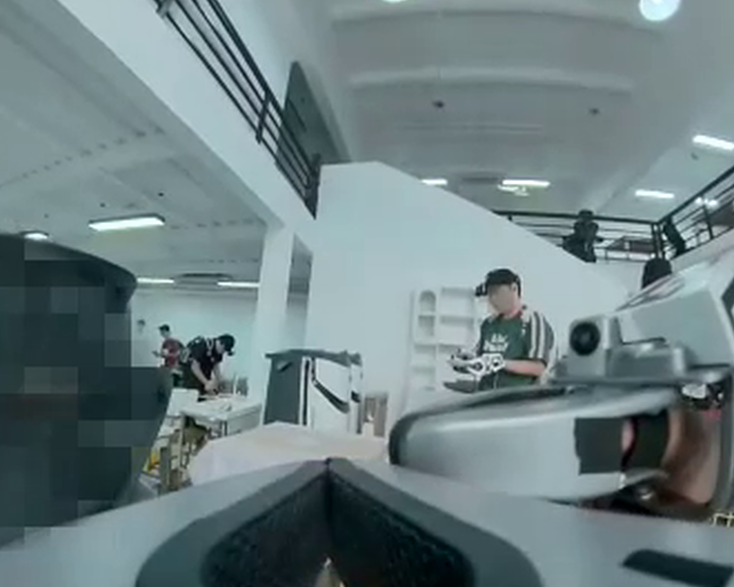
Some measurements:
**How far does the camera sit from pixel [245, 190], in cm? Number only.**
259.8

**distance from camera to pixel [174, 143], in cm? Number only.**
199.9

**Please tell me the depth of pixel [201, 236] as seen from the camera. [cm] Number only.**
407.1

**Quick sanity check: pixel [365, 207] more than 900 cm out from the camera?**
No.

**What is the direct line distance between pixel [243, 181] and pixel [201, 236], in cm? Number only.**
202.7

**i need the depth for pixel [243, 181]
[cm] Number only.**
245.8

